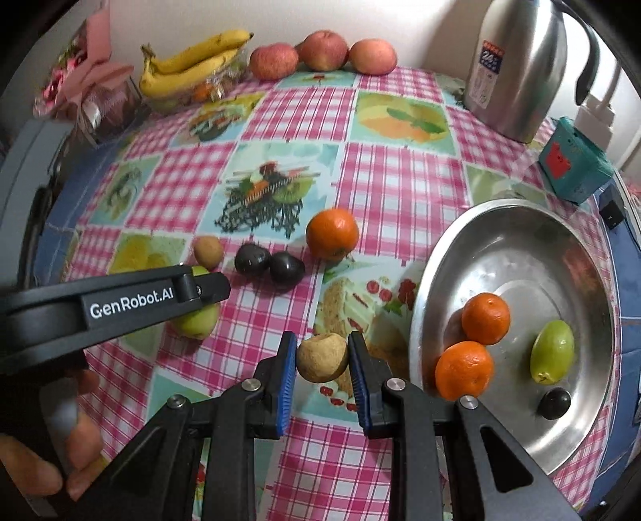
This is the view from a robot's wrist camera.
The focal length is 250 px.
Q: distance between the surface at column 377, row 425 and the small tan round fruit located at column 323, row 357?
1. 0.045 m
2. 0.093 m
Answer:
1
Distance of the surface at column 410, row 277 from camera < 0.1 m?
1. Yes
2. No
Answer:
2
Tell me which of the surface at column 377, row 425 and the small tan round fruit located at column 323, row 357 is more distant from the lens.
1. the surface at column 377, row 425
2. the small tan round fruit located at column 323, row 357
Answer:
2
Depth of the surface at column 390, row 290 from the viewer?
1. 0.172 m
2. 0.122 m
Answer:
1
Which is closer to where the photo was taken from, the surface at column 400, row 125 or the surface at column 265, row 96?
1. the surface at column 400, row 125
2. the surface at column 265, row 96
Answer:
1
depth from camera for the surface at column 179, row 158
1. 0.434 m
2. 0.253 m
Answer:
2
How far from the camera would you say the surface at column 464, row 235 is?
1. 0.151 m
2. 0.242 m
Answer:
1
